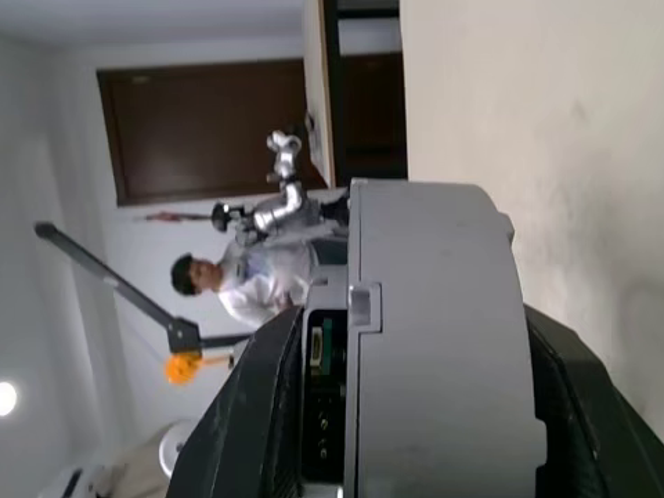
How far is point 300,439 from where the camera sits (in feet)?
0.25

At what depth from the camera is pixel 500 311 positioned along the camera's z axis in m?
0.07

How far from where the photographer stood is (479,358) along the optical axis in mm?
71

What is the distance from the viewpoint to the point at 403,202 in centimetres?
9.0

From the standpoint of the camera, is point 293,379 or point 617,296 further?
point 617,296

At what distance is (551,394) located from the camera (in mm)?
75

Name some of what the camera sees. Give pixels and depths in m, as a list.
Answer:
- round silver-grey metal motor housing (436, 381): 0.070 m

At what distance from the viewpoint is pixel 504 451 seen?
67 millimetres

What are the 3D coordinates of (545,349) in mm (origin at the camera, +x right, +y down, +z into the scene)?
(31, 15, 79)

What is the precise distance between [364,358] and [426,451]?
14 mm

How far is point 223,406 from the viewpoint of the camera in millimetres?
70

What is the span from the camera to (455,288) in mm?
77

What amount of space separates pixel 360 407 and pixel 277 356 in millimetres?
15

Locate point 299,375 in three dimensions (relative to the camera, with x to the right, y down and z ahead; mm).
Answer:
(-5, 19, 80)

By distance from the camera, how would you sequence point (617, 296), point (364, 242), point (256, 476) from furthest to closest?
point (617, 296) → point (364, 242) → point (256, 476)

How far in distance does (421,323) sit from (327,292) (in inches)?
0.78

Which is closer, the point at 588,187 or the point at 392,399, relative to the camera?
the point at 392,399

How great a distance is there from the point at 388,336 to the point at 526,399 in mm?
19
